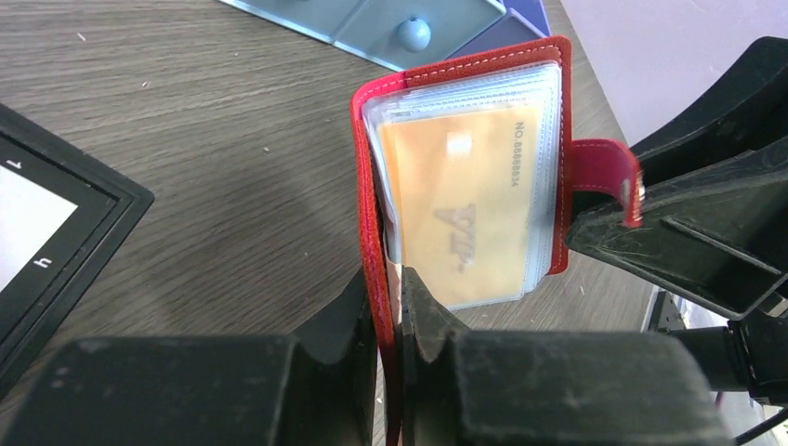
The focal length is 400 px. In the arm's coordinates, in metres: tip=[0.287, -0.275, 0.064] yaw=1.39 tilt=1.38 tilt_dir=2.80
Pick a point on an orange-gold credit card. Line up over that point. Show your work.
Orange-gold credit card: pixel (461, 157)
Going straight down, the gripper lands at: (316, 300)
Error right in the image ≈ 0.006 m
Error up in the image ≈ 0.035 m
Image right, in the arm's axes = (cos(yaw), sin(yaw)) = (cos(1.39), sin(1.39)) = (0.180, 0.984)
Image up, in the arm's axes = (-sin(yaw), cos(yaw)) = (-0.984, 0.180)
Move = error right × image right + error up × image up = 0.006 × (0.180, 0.984) + 0.035 × (-0.984, 0.180) = (-0.033, 0.012) m
Goal = tip + move = (0.287, -0.275) + (-0.033, 0.012) = (0.254, -0.263) m
Length of the move = √((-0.033)² + 0.012²) = 0.035 m
Lined up already (within 0.02 m)? 0.035 ≥ 0.02, so no
